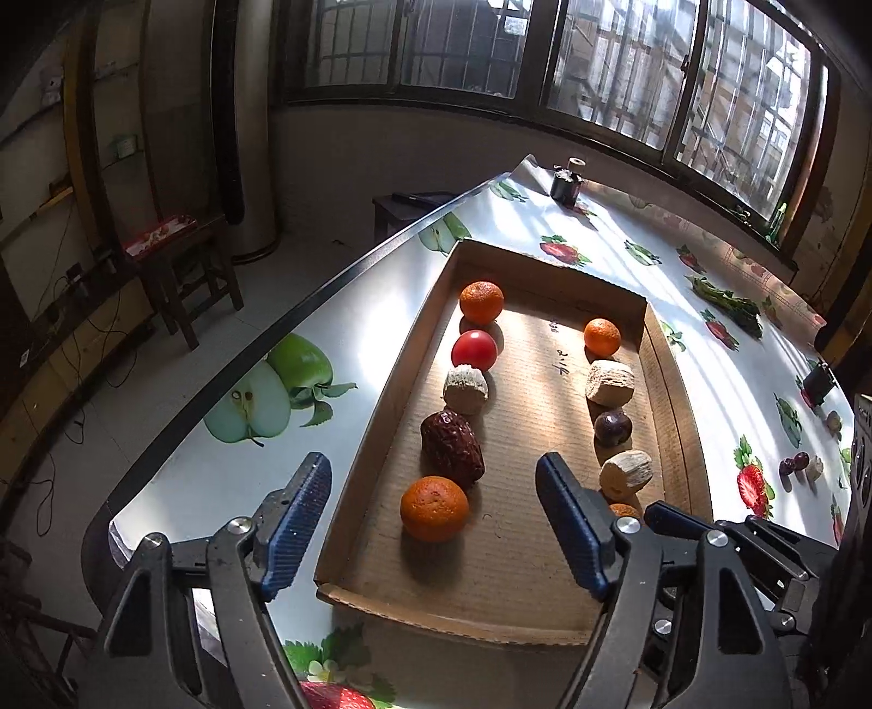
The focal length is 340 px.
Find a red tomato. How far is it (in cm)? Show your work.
Location: (473, 348)
Opposite edges: (453, 345), (497, 353)
Size in pixels = √((497 − 453)² + (353 − 345)²) = 45 px
True size ≈ 3.0 cm
Distance from the camera = focal length × true size / size in pixels = 340 × 3.0 / 45 = 22.7 cm
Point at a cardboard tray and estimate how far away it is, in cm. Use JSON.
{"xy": [501, 582], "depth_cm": 14.3}
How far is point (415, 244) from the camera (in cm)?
31.0
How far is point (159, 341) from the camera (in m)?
1.149
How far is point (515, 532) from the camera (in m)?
0.162
